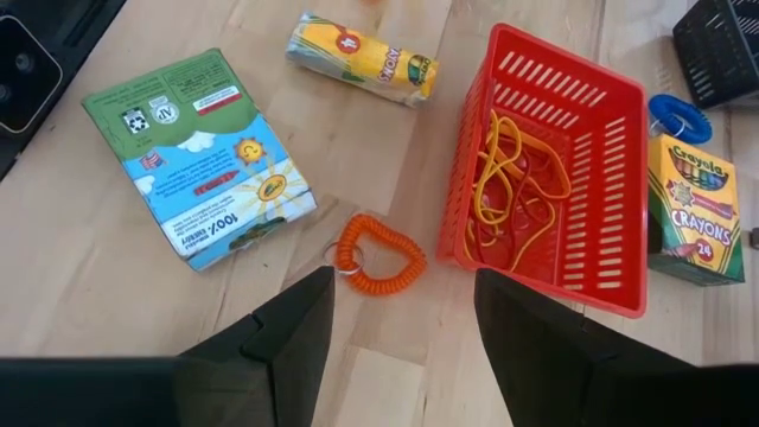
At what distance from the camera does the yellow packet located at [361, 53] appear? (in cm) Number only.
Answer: 23.8
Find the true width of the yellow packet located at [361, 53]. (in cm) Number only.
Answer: 3.1
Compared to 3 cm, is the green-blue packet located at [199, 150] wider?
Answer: Yes.
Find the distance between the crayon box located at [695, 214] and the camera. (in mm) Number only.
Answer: 274
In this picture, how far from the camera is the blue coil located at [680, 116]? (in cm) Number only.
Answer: 32.4
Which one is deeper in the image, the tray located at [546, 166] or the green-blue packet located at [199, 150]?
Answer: tray
